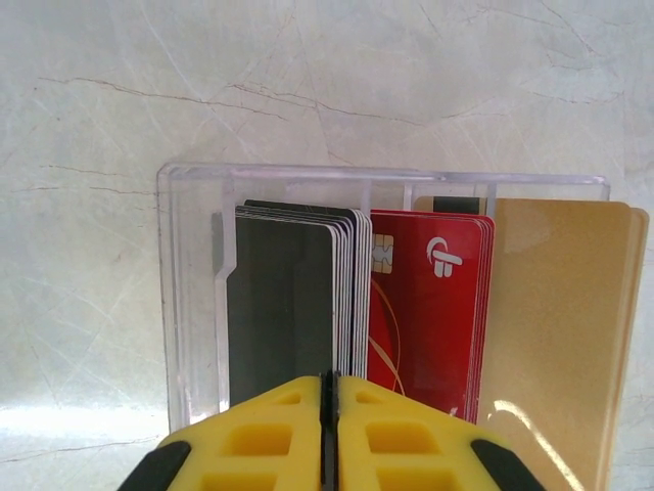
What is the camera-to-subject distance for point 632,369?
0.222 metres

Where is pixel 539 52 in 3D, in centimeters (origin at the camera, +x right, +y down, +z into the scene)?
(9.2, -8.3, 16.9)

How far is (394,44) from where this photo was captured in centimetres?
14.8

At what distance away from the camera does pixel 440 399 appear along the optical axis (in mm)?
124

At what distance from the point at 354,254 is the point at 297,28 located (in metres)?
0.086

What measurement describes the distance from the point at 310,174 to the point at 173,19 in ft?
0.214

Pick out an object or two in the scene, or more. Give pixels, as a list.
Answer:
- clear plastic tray (189, 308)

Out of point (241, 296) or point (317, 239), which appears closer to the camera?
point (317, 239)

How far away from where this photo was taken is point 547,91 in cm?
17.4

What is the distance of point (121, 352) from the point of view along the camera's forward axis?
135 millimetres

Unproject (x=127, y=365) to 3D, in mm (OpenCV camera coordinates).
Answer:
(-67, 41, 137)

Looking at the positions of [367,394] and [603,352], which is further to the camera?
[603,352]

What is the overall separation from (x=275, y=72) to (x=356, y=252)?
0.075m

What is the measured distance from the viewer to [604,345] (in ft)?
0.374

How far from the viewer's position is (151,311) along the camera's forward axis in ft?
0.448

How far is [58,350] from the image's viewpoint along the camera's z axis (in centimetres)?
12.9

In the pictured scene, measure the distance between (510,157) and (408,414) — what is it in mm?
140

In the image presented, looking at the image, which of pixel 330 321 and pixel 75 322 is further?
pixel 75 322
